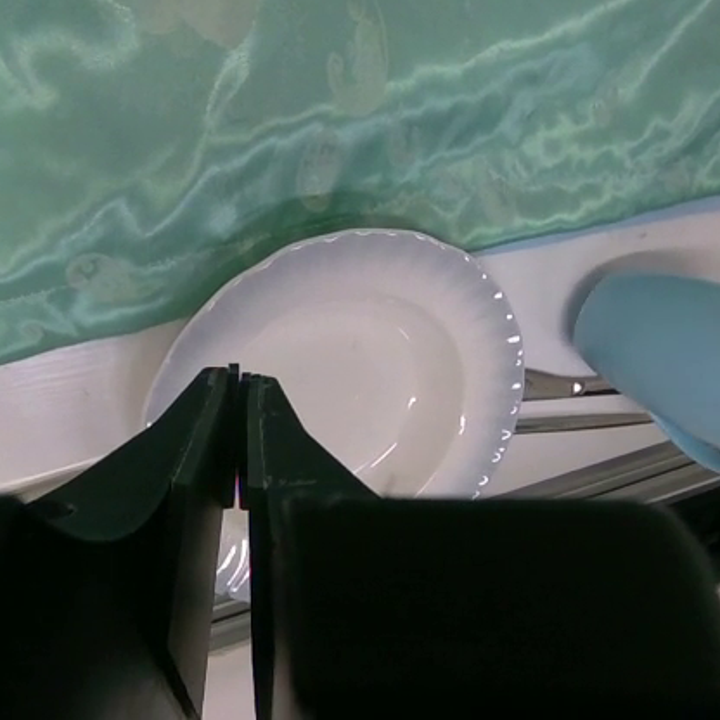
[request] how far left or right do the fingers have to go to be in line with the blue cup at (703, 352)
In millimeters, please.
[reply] 227 mm right to line up with the blue cup at (703, 352).
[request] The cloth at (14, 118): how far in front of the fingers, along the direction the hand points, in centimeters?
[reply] Looks like 13.7 cm.
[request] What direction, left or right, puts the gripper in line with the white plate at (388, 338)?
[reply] Right, that's it.
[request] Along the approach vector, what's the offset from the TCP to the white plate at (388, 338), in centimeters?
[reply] Something like 13.5 cm.
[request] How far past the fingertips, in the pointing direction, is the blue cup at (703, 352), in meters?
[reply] Still 0.120 m.
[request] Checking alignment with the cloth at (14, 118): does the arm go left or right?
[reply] Left, I think.
